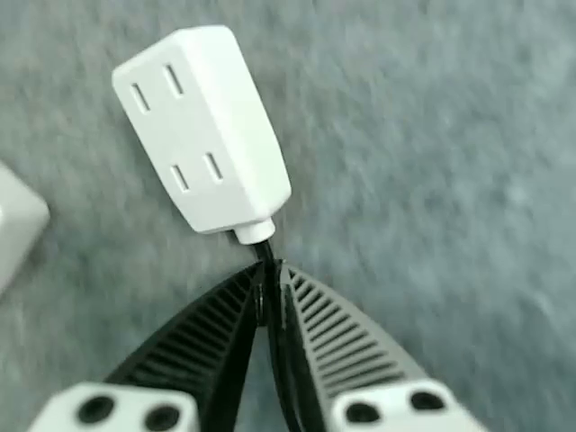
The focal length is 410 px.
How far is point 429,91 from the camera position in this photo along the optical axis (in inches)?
4.62

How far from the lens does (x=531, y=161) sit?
0.370 ft

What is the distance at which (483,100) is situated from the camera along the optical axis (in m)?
0.11

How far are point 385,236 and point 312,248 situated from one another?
23mm

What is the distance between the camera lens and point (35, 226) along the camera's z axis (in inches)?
5.87

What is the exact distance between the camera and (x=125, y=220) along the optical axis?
5.82 inches

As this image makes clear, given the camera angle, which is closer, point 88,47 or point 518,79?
point 518,79

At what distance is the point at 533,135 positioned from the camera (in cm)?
11.2

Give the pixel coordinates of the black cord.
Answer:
[264,254]

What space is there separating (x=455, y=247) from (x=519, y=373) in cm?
4.1

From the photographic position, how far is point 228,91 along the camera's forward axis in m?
0.11

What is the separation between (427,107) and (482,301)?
59mm

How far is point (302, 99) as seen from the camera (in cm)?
12.7

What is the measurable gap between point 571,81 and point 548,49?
11 millimetres

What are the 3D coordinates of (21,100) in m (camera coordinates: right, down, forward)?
(-0.100, -0.043, 0.152)

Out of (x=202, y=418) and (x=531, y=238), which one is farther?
(x=531, y=238)

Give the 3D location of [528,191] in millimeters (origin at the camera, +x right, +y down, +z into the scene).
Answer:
(67, -7, 113)

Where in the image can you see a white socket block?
[202,125]

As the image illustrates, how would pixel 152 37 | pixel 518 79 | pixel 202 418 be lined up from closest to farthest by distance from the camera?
pixel 202 418 → pixel 518 79 → pixel 152 37
